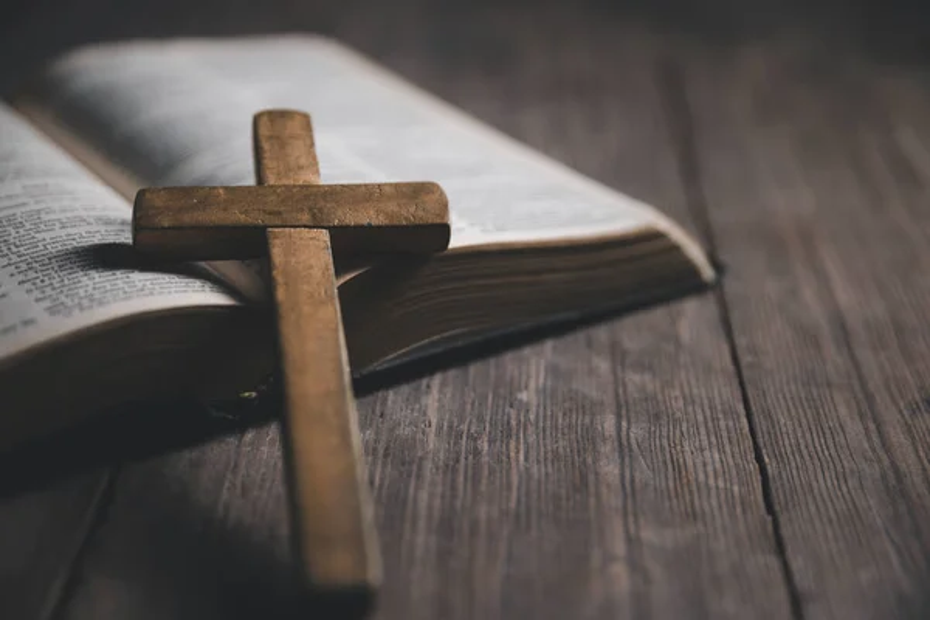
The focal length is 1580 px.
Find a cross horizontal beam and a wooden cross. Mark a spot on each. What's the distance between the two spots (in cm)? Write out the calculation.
Cross horizontal beam: pixel (292, 208), depth ≈ 41.0 cm
Wooden cross: pixel (306, 315), depth ≈ 37.3 cm
Offset in the image plane ≈ 2.9 cm
Depth offset = 41.0 − 37.3 = 3.7 cm
Total distance = √(offset in the image plane² + depth offset²) = √(2.9² + 3.7²) = 4.7 cm
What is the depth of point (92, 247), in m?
0.412
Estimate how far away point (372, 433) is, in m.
0.411
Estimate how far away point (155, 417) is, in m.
0.406
